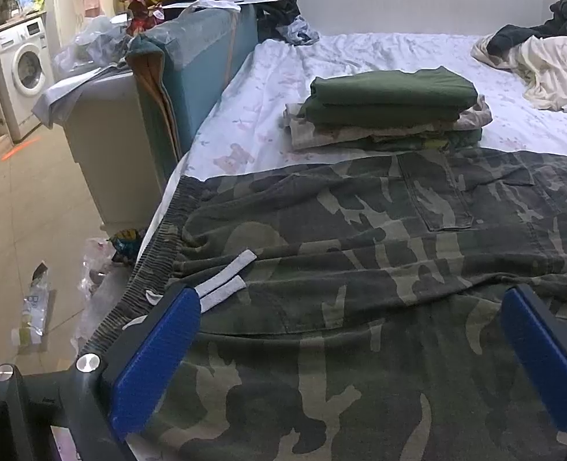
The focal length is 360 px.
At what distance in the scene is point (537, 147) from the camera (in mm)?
513

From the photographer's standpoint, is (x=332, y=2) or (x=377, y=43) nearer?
(x=377, y=43)

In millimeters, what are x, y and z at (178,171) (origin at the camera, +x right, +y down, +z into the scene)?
(-164, -85, 524)

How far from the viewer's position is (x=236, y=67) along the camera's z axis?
891mm

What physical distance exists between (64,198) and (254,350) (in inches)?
58.79

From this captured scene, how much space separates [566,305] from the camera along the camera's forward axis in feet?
0.87

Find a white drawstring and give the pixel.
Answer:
(227, 279)

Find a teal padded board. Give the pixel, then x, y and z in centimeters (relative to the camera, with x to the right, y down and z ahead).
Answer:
(186, 74), at (-16.2, -23.9, 51.1)

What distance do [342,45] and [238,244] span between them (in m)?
1.10

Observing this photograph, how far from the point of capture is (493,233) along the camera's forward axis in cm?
36.7

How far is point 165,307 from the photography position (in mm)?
101

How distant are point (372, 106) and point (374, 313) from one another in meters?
0.33

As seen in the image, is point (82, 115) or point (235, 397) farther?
point (82, 115)

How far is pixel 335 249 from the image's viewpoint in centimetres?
37.0

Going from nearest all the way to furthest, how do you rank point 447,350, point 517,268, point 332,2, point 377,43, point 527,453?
point 527,453 < point 447,350 < point 517,268 < point 377,43 < point 332,2

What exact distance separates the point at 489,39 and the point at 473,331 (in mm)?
1230

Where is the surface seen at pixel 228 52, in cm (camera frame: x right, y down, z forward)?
(-14.9, -42.5, 78.4)

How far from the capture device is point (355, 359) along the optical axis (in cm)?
27.2

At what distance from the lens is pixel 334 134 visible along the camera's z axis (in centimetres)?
53.3
